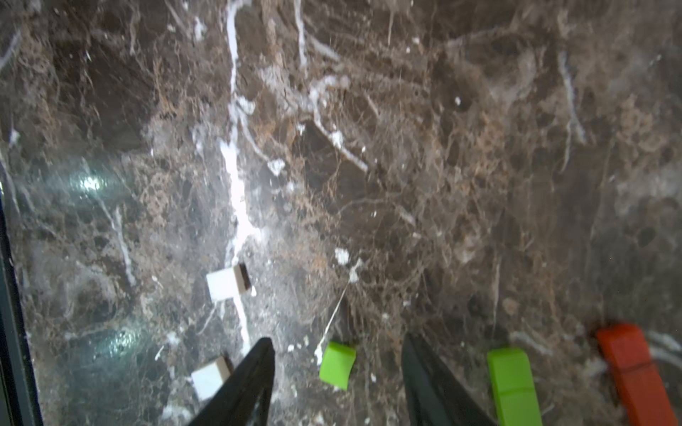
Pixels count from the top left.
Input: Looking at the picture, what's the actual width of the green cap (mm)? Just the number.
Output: 17
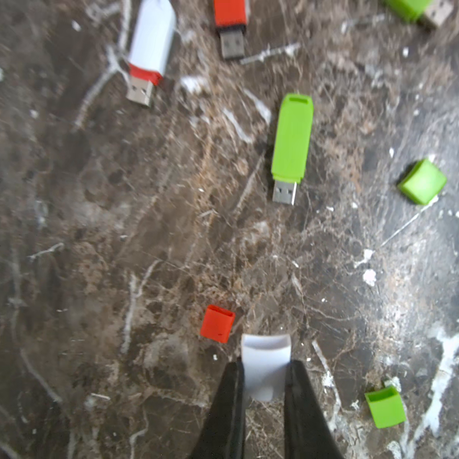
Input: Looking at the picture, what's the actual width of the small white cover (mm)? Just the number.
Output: 15
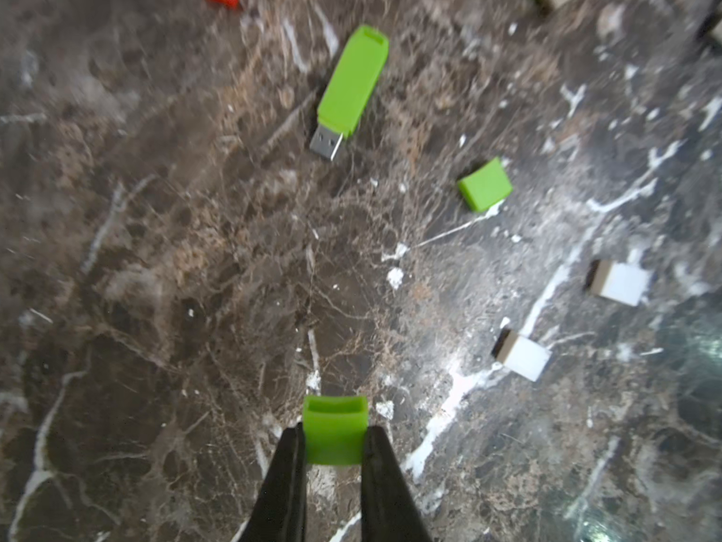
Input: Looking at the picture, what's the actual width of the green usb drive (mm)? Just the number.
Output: 19
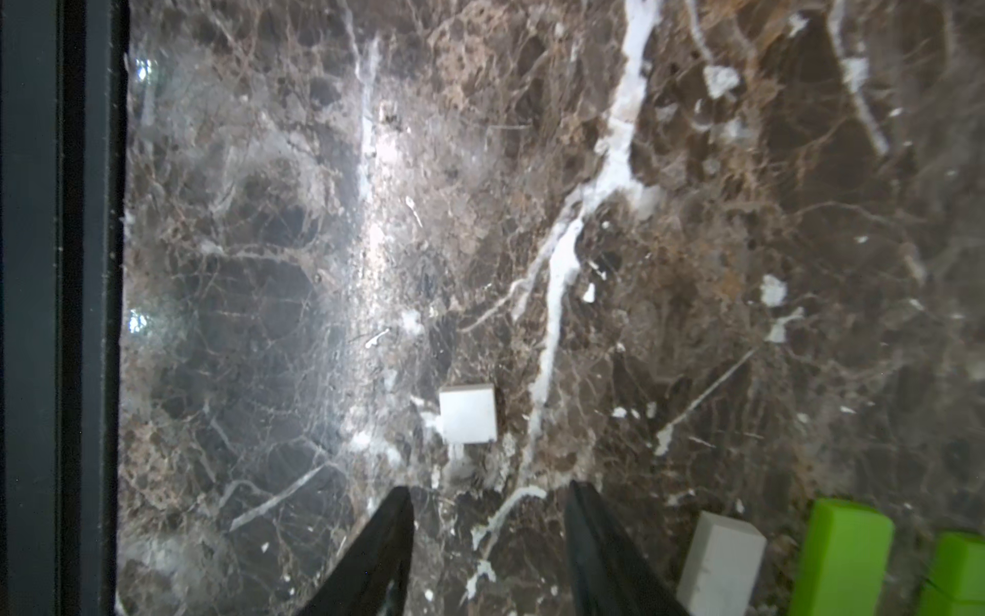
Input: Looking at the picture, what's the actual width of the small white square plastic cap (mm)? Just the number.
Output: 17
